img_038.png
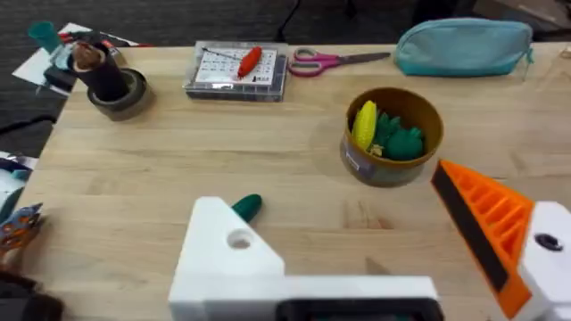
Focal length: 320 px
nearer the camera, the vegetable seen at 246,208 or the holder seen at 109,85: the vegetable
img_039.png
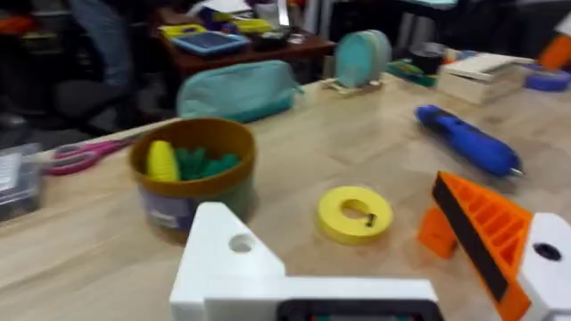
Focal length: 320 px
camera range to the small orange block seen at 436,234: 0.356 m
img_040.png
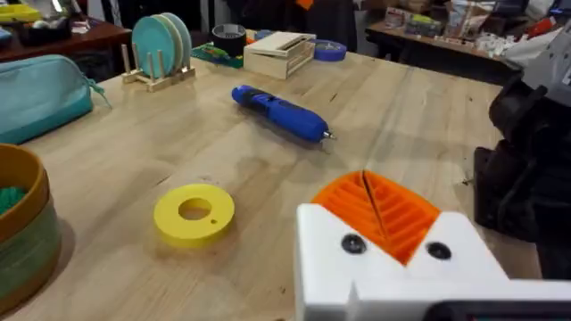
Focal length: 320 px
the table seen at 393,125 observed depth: 0.599 m
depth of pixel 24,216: 0.248 m
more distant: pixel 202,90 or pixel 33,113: pixel 202,90
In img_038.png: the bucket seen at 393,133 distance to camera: 0.516 m
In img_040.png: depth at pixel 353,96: 0.691 m
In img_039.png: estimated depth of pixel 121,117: 2.067 m
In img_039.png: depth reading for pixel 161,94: 2.741 m
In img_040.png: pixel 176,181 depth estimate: 0.430 m
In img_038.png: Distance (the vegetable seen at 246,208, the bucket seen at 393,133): 0.259 m
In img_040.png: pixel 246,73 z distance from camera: 0.759 m
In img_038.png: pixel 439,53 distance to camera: 0.620 m
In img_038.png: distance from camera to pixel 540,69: 0.654 m
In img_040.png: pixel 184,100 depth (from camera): 0.626 m
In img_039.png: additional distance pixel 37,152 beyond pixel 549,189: 0.068 m
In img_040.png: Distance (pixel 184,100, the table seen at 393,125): 0.397 m
